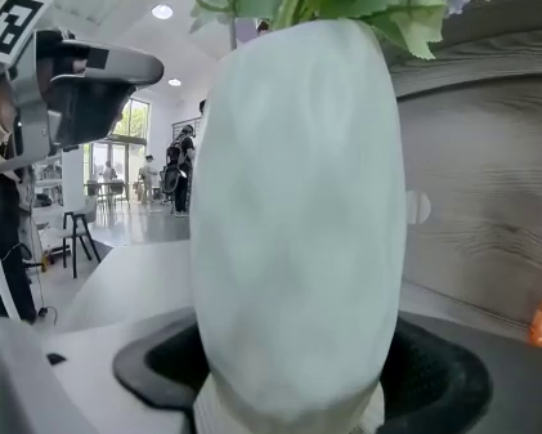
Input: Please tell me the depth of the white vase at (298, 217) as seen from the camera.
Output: From where the picture was taken, the white vase at (298, 217) is about 5.8 cm away.
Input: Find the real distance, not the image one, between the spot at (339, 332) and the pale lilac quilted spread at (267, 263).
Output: I can't answer that: there isn't a pale lilac quilted spread in the photo.
